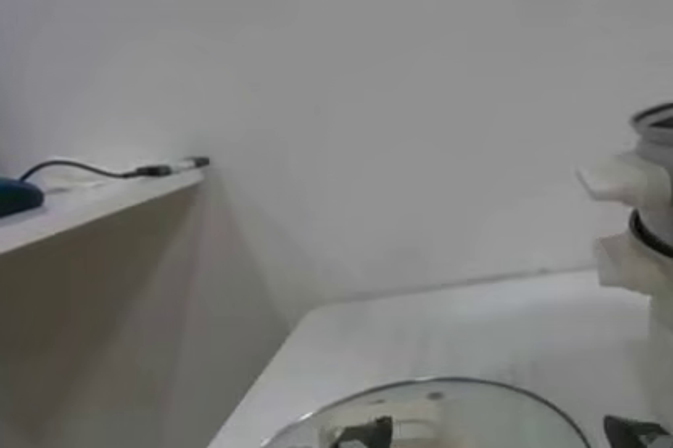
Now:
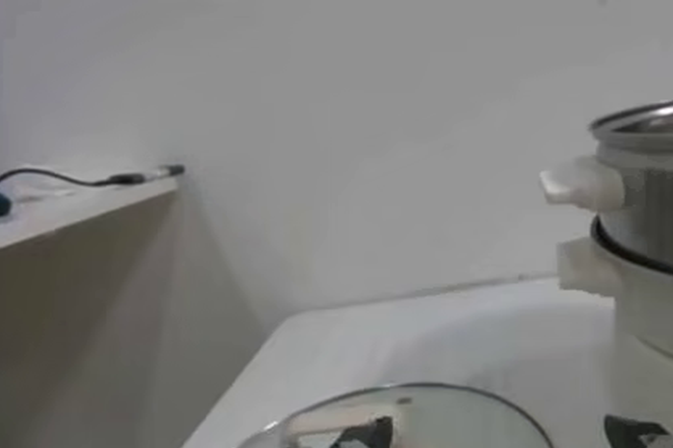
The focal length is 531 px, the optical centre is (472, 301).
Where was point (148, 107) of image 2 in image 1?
[174, 99]
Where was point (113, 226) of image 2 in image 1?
[139, 219]
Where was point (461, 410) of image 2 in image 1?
[492, 405]
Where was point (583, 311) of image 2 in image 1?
[610, 305]
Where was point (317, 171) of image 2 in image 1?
[342, 163]
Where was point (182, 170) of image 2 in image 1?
[207, 162]
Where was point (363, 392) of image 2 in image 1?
[394, 385]
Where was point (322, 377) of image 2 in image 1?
[350, 371]
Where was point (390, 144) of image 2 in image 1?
[415, 136]
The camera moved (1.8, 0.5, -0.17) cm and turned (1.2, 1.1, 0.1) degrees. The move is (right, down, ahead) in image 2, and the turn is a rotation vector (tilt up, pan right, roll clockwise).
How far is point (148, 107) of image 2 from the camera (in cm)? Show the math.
Match in image 1: (174, 99)
Lens distortion: small
Corrected for the turn = (174, 99) rotated by (-1.2, -1.1, -0.1) degrees = (162, 110)
Parallax in x = 162 - 148 = 14 px
Pixels from centre = 162 - 472 = -310 px
Depth = (focal length × move right - pixels from centre × move ahead) / parallax = (531 × 1.8 - (-310) × (-0.17)) / 14 = (955.8 - 52.7) / 14 = 903.1 / 14 = 64.5 cm
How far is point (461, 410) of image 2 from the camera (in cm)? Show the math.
Match in image 1: (492, 405)
Lens distortion: small
Corrected for the turn = (492, 405) rotated by (-1.2, -1.1, -0.1) degrees = (482, 417)
Parallax in x = 482 - 461 = 21 px
Pixels from centre = 482 - 472 = 10 px
Depth = (focal length × move right - pixels from centre × move ahead) / parallax = (531 × 1.8 - 10 × (-0.17)) / 21 = (955.8 - (-1.7)) / 21 = 957.5 / 21 = 45.6 cm
